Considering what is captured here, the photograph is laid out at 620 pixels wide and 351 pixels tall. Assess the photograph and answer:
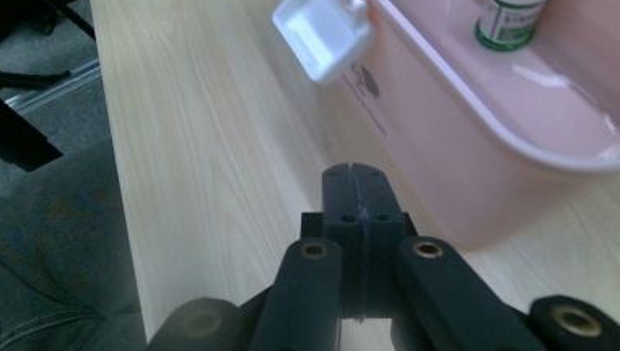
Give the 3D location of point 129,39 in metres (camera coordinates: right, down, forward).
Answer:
(-0.169, -0.127, 0.332)

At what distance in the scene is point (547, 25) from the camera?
247mm

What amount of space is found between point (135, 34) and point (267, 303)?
0.351m

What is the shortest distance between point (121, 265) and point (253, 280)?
198 mm

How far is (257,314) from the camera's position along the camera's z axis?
64mm

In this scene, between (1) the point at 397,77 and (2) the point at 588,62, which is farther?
(2) the point at 588,62

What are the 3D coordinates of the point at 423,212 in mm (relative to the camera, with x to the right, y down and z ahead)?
(70, 23, 216)

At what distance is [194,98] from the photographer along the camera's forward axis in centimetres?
28.7

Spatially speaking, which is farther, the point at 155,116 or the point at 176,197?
the point at 155,116

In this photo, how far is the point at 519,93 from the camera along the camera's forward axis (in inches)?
9.09

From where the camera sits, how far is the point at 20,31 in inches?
56.09

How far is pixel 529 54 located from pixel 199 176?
249 millimetres

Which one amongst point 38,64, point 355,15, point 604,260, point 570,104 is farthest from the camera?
point 38,64

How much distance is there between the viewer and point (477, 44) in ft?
0.831

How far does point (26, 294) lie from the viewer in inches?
12.83

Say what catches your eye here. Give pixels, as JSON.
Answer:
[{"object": "box", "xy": [464, 173]}]

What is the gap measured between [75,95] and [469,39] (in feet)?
4.400

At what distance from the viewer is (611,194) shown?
0.655ft
